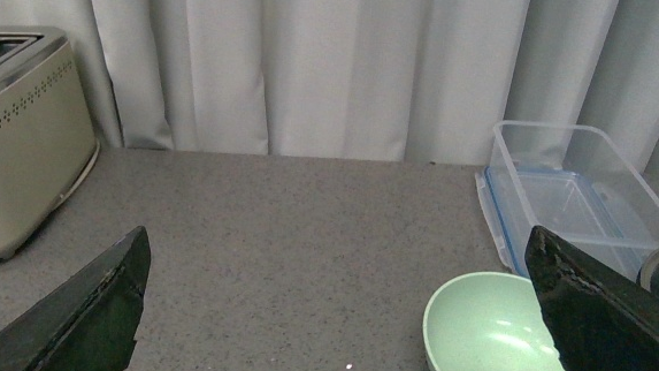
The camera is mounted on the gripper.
Q1. How far must I translate sideways so my jaws align with the green bowl near (491, 353) (cm)? No need to be exact.
A1. Roughly 16 centimetres to the right.

Q2. Forward distance along the tool axis, fingertips to the green bowl near (491, 353) (cm)? No need to be exact.
A2. Close to 16 centimetres.

